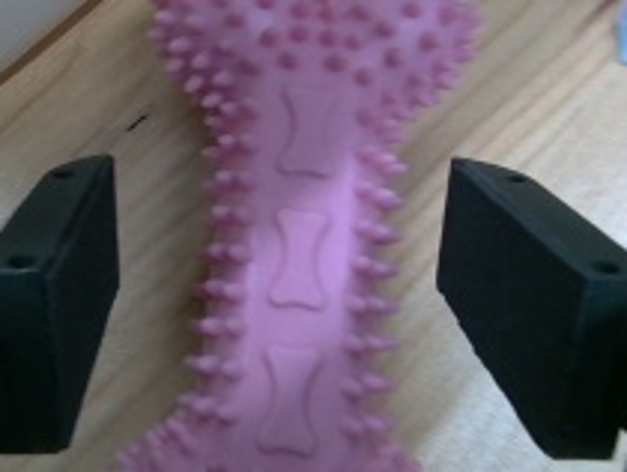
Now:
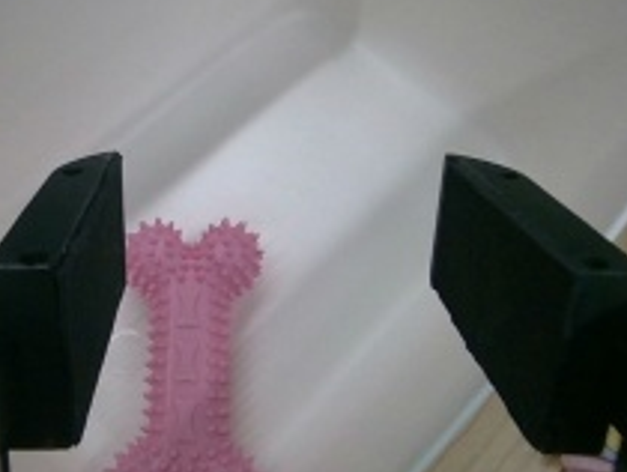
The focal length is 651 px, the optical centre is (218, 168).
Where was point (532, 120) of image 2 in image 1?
out of view
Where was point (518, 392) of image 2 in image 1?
on the gripper
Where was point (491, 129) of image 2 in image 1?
out of view
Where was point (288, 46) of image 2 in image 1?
out of view
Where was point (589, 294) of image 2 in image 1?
on the gripper
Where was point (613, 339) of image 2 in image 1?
on the gripper
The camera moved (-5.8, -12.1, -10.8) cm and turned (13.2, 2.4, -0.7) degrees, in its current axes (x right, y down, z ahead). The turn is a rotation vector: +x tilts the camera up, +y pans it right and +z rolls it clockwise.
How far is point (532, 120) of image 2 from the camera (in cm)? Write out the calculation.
Same point in image 1: out of view, so can't triangulate
Depth by eye ~ 28.3 cm
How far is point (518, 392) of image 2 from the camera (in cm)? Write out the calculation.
Same point in image 1: it moves with the camera, so can't triangulate
Depth by eye ~ 8.0 cm
